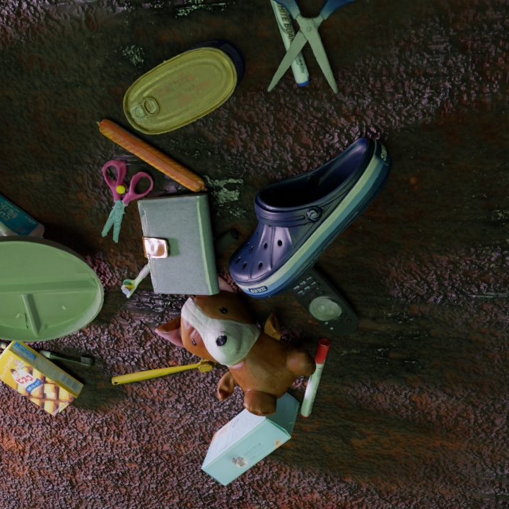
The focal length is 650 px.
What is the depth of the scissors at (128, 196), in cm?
88.0
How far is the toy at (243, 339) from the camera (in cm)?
88.1
